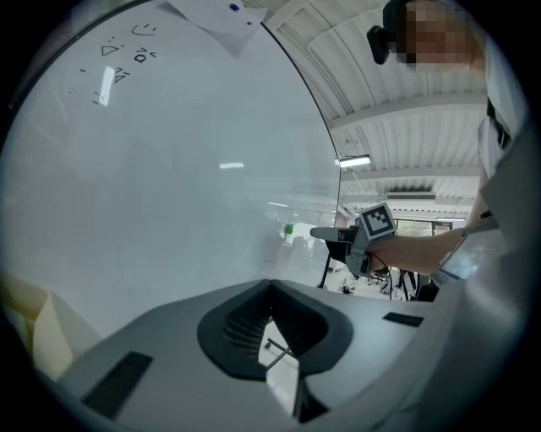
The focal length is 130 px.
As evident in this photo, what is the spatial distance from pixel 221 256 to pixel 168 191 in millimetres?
123

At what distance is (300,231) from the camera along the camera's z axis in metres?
0.410

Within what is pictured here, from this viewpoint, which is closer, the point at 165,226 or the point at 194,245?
the point at 165,226

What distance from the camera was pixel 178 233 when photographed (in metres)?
0.140

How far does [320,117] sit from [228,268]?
71.1cm

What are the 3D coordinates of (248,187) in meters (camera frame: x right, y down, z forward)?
(-0.042, -0.047, 0.223)

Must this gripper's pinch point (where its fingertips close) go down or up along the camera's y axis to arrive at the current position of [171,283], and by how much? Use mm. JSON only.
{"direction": "down", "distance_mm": 41}

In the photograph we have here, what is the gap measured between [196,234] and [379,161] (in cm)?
330.9

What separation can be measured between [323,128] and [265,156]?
0.500m

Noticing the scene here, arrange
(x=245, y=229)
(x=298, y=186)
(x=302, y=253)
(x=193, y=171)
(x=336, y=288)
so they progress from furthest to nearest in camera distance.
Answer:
1. (x=336, y=288)
2. (x=302, y=253)
3. (x=298, y=186)
4. (x=245, y=229)
5. (x=193, y=171)

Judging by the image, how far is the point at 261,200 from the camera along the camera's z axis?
253 mm

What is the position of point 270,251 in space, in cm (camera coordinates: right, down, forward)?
(-0.4, 8.8, 29.3)

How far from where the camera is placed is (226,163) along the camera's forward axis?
0.183 m

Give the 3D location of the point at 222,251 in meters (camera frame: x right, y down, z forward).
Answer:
(-0.079, 0.061, 0.194)

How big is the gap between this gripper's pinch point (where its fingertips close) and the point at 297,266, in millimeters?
349

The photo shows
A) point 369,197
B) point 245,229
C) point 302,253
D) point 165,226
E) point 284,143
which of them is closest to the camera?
point 165,226

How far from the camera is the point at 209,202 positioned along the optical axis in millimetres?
170

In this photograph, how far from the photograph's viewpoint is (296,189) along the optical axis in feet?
1.180

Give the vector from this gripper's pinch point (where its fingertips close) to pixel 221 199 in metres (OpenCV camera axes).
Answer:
(-0.084, -0.075, 0.074)

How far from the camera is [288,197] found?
1.084 ft

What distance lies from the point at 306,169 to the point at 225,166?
0.299 m

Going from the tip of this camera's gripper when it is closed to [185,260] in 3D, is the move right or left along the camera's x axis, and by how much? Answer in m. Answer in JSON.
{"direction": "left", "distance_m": 0.125}

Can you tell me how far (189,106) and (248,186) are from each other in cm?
15.6

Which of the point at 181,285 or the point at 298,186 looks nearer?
the point at 181,285

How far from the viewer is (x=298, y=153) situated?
35.5 cm

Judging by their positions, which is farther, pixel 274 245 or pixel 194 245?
pixel 274 245

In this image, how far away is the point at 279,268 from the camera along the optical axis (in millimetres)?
334
